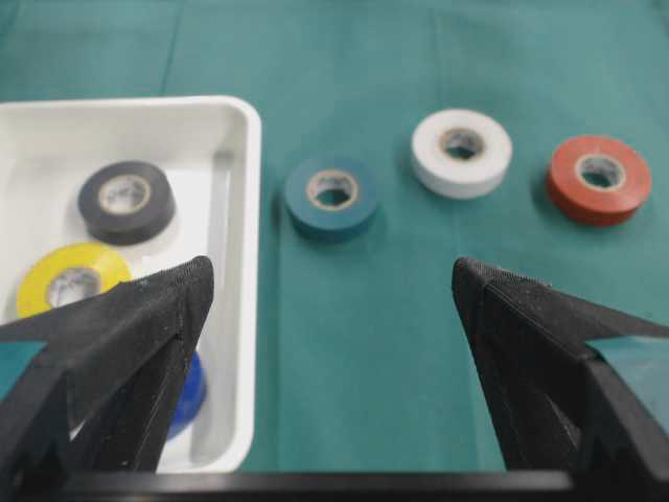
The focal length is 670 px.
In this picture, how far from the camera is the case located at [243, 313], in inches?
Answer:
16.1 inches
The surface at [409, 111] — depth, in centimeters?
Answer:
56.3 centimeters
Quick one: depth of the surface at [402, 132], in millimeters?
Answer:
551 millimeters
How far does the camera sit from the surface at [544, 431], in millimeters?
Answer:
127 millimeters
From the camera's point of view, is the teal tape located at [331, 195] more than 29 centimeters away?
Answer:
Yes
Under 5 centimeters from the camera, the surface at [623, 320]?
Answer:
No
